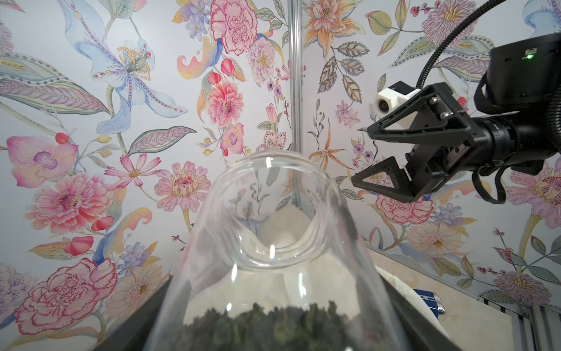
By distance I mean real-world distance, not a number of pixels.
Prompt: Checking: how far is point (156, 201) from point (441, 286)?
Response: Around 80.2 centimeters

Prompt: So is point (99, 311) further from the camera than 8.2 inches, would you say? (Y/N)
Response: Y

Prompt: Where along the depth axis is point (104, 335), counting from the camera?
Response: Around 48.3 centimeters

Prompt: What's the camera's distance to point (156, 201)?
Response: Around 51.0 centimeters

